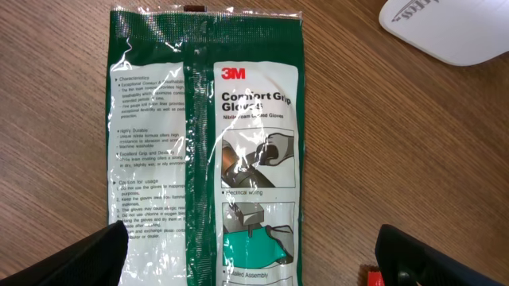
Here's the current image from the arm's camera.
the pale green plastic packet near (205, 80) side relative to gripper (left/right) - left
the pale green plastic packet distance along gripper axis - 10.5cm
the white scanner left/right from fingers - 13.9cm right
